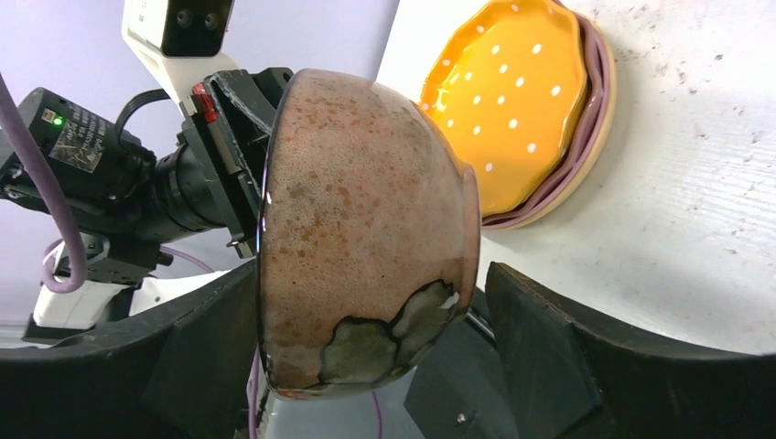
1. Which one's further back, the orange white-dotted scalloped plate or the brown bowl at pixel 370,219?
orange white-dotted scalloped plate
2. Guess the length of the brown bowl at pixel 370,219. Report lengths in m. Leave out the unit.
0.101
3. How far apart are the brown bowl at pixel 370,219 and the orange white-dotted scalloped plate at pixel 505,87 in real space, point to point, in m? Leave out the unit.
0.274
